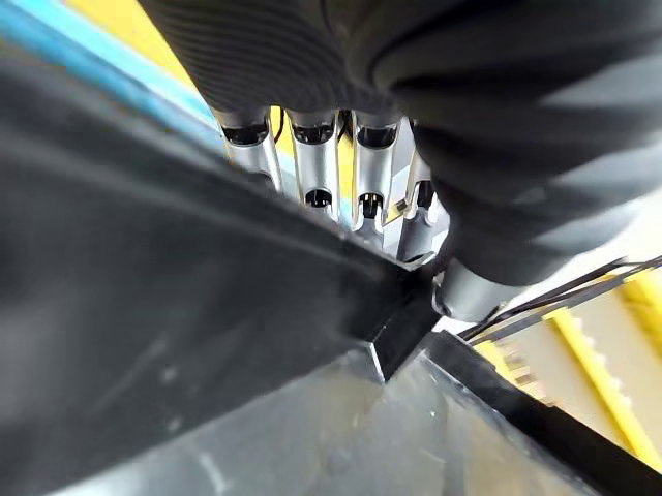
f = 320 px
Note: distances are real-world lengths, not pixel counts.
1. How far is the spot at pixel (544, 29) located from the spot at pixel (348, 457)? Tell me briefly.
The distance is about 10.0 centimeters.
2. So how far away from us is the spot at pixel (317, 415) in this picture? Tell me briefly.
Maybe 9.9 centimeters.
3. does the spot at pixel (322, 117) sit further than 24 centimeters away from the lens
Nope.
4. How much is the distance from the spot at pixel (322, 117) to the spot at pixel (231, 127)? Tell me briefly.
I get 3.3 centimeters.
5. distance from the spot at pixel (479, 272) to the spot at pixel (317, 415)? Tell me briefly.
Looks like 6.3 centimeters.
